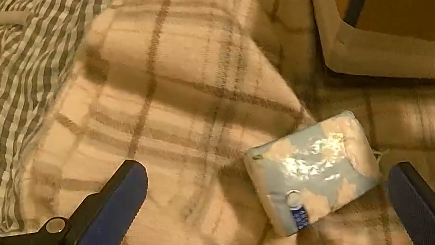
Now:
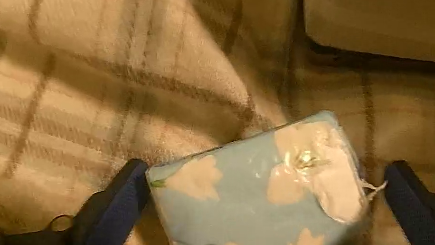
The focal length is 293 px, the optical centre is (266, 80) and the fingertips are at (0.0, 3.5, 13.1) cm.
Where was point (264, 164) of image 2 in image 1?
[318, 141]
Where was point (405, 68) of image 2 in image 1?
[393, 83]
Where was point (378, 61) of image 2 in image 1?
[374, 80]
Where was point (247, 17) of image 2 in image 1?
[286, 56]
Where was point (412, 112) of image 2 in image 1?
[399, 113]
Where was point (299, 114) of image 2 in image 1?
[324, 118]
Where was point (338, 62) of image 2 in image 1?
[346, 83]
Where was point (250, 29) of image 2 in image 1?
[288, 65]
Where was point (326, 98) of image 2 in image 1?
[341, 107]
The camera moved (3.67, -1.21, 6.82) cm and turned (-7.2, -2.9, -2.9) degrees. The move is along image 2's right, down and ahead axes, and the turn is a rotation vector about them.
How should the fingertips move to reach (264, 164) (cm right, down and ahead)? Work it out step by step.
Same point in image 1: (318, 141)
Lens distortion: small
Without the rotation = (318, 141) rotated by (7.2, 2.9, 2.9) degrees = (330, 107)
Disparity in x = 330 - 264 = 66 px
Pixels from centre = 330 - 266 = 64 px
Depth = (focal length * move right - pixels from centre * move ahead) / disparity = (293 * 3.67 - 64 * 6.82) / 66 = (1075.31 - 436.48) / 66 = 638.83 / 66 = 9.7 cm
Right of the camera = (x - centre x) * depth / focal length = (264 - 266) * 9.7 / 293 = -0.1 cm
Down from the camera = (y - centre y) * depth / focal length = (164 - 80) * 9.7 / 293 = 2.8 cm
From the fingertips = (right, down, depth) - fingertips = (-0.1, 2.8, 9.7) - (0.0, 3.5, 13.1) = (-0.1, -0.7, -3.4) cm
Would the fingertips close on that exact spot? maybe
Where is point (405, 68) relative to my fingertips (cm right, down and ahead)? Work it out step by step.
Same point in image 1: (393, 83)
Lens distortion: too large to triangulate
Estimated depth: about 14.7 cm
Right of the camera: about 7.6 cm
Down from the camera: about -0.7 cm
From the fingertips = (right, down, depth) - fingertips = (7.6, -0.7, 14.7) - (0.0, 3.5, 13.1) = (7.6, -4.2, 1.6) cm
Would the fingertips close on that exact spot? no
